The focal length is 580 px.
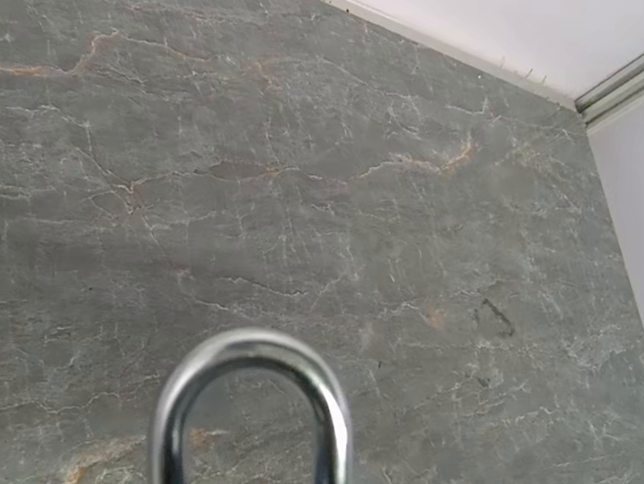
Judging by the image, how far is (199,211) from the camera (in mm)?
421

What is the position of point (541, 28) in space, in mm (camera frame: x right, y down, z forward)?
(249, -232, 725)

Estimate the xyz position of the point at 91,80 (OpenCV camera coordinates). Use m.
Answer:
(-0.171, -0.111, 0.409)

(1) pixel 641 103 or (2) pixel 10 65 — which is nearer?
(2) pixel 10 65

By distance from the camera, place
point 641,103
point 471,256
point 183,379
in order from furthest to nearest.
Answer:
1. point 641,103
2. point 471,256
3. point 183,379

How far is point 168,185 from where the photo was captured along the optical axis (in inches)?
16.29

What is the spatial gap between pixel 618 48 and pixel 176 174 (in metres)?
0.610

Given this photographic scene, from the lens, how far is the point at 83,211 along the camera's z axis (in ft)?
1.211

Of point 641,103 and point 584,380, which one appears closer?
point 584,380

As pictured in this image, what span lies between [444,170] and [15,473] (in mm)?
456

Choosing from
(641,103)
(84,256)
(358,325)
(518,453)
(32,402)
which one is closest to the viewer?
(32,402)

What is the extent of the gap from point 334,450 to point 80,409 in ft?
0.924

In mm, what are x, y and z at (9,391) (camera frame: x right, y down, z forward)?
(-177, 79, 305)

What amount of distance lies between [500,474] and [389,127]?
30.1 cm

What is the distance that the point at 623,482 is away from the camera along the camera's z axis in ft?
1.867

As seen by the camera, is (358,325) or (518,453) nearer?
(358,325)

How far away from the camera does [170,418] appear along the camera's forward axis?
8.6cm

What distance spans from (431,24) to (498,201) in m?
0.208

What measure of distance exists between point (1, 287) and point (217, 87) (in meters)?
0.234

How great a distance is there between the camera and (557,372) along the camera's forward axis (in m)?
0.578

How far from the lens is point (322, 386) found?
8.9cm

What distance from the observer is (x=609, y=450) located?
578mm

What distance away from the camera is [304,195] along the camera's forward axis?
19.10 inches
